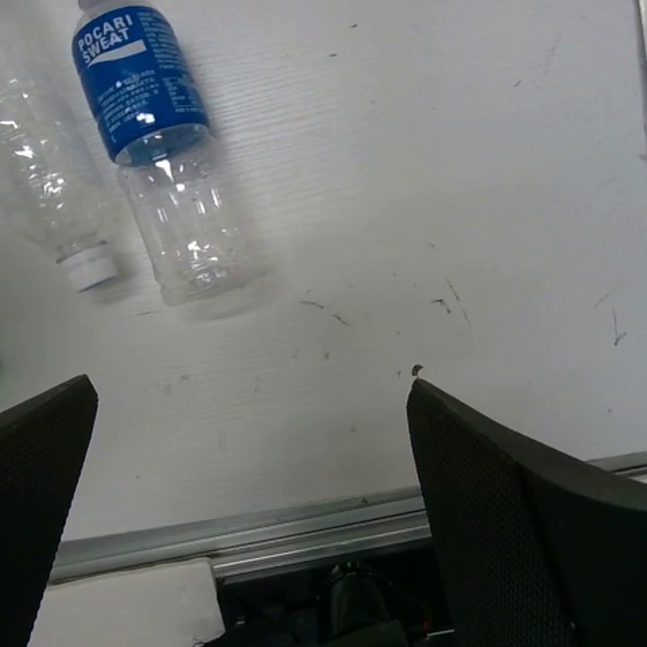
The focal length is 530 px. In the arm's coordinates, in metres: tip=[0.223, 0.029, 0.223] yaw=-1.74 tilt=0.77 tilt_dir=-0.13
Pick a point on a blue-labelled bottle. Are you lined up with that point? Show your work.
Blue-labelled bottle: at (143, 97)
Spot straight below the gripper: (274, 318)
Offset right in the image ≈ -0.070 m
Offset up in the image ≈ 0.125 m
Image right, in the arm's axes = (cos(yaw), sin(yaw)) = (cos(-1.74), sin(-1.74)) = (-0.168, -0.986)
Image up, in the arm's axes = (-sin(yaw), cos(yaw)) = (0.986, -0.168)
Move = offset right · image right + offset up · image up = -0.070 · (-0.168, -0.986) + 0.125 · (0.986, -0.168) = (0.135, 0.048) m
New position = tip + move = (0.223, 0.029) + (0.135, 0.048) = (0.358, 0.077) m
Distance to move = √(0.135² + 0.048²) = 0.143 m
Lined up (within 0.02 m)? 0.143 ≥ 0.02, so no
